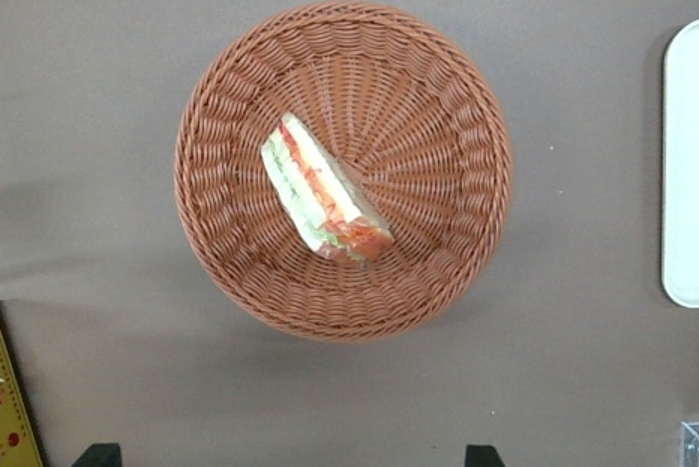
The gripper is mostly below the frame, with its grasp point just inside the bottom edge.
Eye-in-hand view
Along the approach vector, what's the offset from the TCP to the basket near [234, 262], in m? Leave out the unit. 0.388
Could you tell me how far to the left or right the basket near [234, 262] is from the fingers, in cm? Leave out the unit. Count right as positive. -8.6
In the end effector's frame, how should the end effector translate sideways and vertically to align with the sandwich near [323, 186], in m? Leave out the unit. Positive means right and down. [-0.001, -0.066]
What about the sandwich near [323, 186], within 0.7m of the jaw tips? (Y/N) Y.
